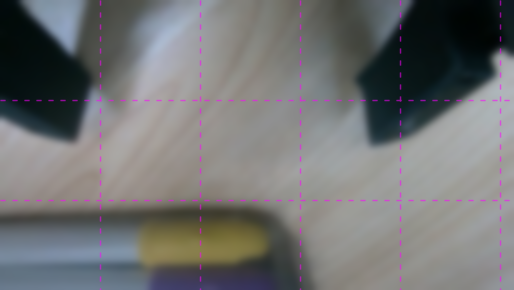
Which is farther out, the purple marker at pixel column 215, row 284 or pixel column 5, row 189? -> Pixel column 5, row 189.
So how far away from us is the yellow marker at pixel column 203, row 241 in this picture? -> 103 millimetres.
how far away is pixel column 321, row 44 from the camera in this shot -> 92 millimetres.
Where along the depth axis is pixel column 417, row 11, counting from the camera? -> 64 millimetres.
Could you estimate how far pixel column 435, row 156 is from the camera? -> 109 millimetres.
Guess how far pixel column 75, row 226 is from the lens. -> 113 millimetres.
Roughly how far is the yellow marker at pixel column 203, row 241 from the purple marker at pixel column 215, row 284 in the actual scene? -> 16 millimetres.
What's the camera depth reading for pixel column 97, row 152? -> 109 millimetres.
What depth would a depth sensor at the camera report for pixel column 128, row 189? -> 116 millimetres.
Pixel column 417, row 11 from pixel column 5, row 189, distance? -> 160 millimetres.
